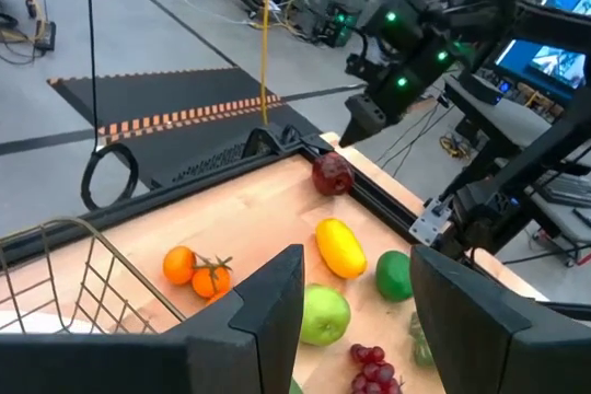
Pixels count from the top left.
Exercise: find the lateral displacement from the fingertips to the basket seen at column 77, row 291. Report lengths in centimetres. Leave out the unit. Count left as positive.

27

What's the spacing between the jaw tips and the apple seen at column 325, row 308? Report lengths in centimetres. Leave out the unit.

32

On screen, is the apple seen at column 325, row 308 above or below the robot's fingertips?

below

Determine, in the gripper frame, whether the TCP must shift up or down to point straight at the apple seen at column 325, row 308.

down

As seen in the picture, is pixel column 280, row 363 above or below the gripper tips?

below

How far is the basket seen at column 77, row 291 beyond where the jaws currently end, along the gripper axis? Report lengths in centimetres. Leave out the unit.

22

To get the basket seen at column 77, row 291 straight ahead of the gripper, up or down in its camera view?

down

